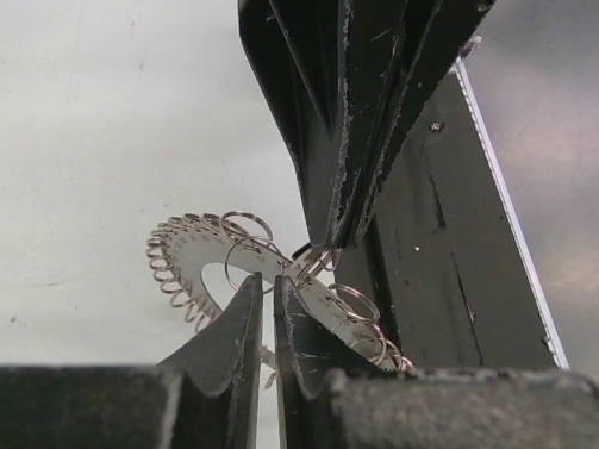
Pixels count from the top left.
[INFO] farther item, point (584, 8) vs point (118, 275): Point (584, 8).
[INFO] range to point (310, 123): 137 mm.
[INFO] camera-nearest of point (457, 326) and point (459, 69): Point (457, 326).
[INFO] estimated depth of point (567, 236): 414 mm.
